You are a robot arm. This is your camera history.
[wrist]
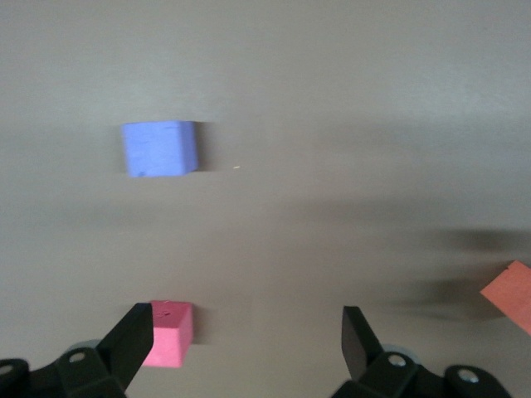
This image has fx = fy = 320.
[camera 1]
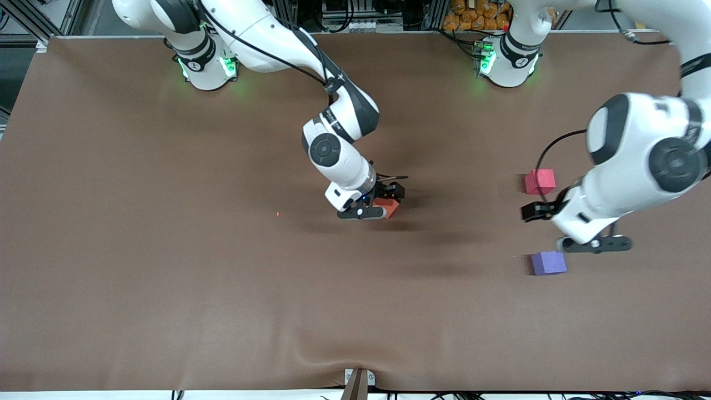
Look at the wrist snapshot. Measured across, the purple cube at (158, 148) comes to 8.2 centimeters.
